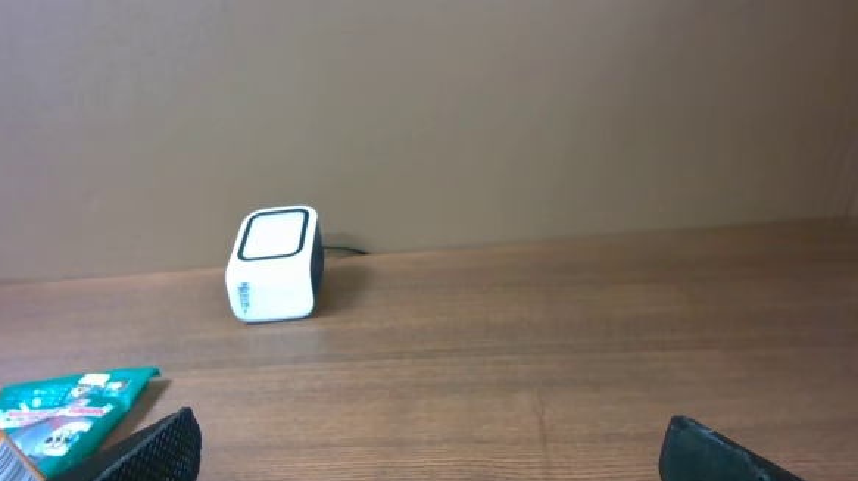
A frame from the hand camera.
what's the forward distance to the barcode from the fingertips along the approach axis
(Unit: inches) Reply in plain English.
Estimated 3.1 inches.
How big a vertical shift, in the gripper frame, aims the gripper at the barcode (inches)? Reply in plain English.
Moving 4.1 inches down aligns it.
